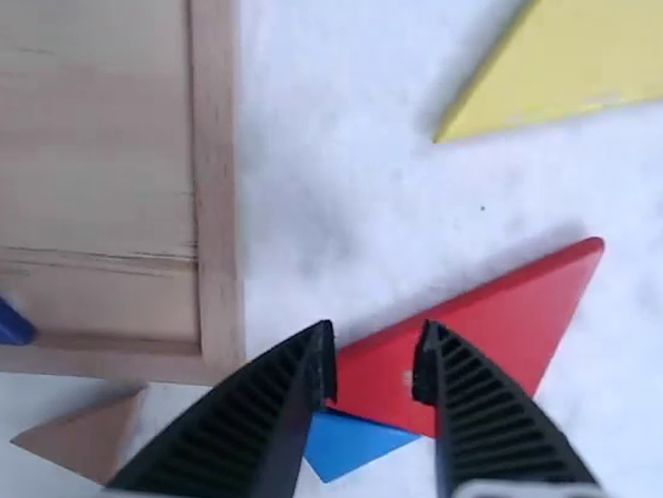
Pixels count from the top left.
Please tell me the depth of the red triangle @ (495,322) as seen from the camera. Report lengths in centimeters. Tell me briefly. Close to 14.5 centimetres.
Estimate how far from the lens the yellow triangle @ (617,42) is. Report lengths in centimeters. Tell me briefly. 12.0 centimetres or so.
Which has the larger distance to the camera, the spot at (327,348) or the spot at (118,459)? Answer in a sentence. That would be the spot at (118,459).
